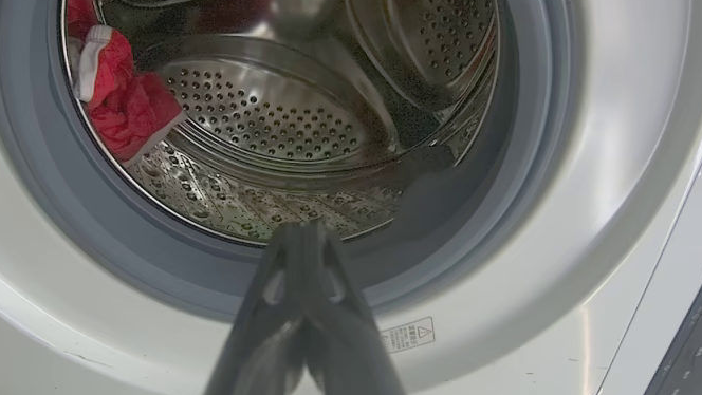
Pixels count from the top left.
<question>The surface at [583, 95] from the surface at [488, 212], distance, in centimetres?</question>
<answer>8.8 centimetres</answer>
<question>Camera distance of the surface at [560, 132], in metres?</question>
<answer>0.318 metres</answer>
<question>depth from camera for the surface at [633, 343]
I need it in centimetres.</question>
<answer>38.7 centimetres</answer>
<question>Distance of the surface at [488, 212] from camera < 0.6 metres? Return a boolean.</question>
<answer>true</answer>
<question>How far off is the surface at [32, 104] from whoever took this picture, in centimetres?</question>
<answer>30.4 centimetres</answer>
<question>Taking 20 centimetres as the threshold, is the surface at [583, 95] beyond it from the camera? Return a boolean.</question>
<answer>true</answer>
